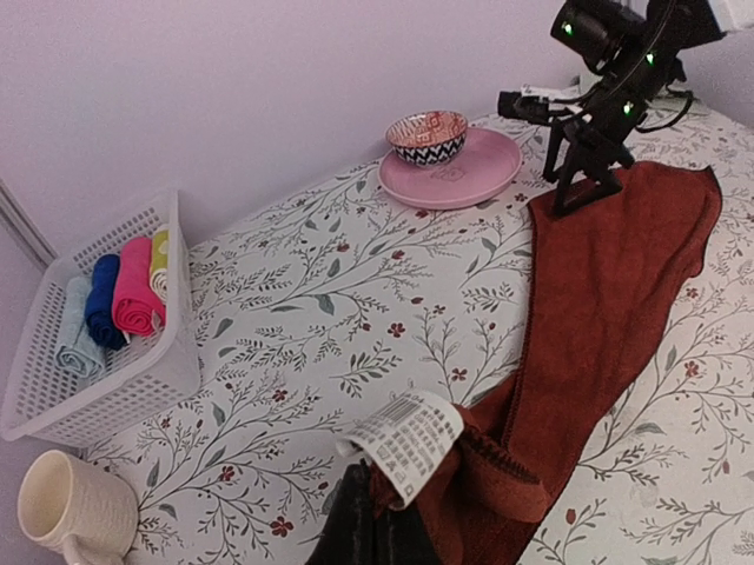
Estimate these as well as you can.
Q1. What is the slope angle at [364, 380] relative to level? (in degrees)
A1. 0

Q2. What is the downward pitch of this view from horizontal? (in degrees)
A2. 44

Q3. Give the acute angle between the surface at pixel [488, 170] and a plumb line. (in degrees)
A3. 88

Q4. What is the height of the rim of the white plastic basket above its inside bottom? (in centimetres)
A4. 10

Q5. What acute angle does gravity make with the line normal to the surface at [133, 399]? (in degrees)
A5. 75

